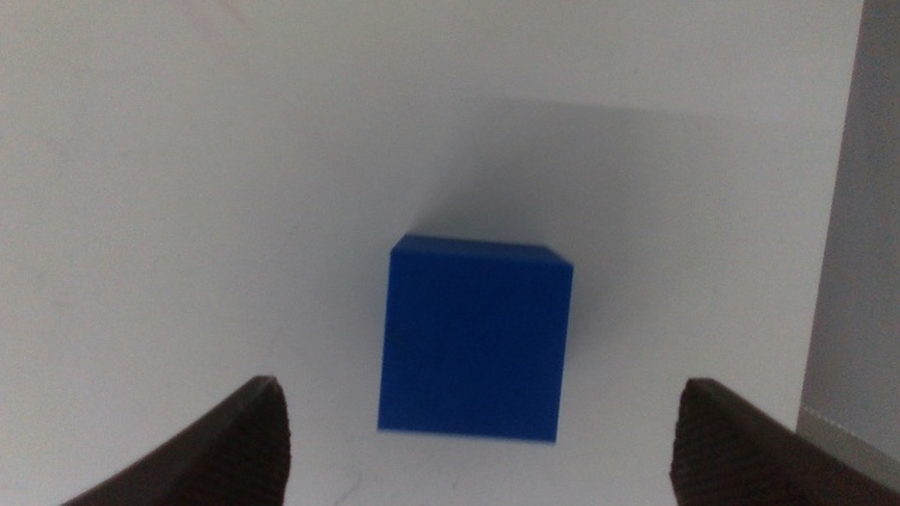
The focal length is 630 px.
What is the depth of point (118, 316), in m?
0.217
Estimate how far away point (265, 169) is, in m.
0.213
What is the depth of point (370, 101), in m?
0.211
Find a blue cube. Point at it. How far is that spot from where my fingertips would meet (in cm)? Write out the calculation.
Where the fingertips would meet: at (479, 427), depth ≈ 11.9 cm
Blue cube: at (477, 338), depth ≈ 16.7 cm
Forward = object depth − fingertip depth = 16.7 − 11.9 = 4.8 cm
Right of the fingertips ≈ 0.2 cm
Down from the fingertips ≈ -1.0 cm
Distance = √(forward² + right² + down²) = √(4.8² + 0.2² + (-1.0)²) = 4.9 cm
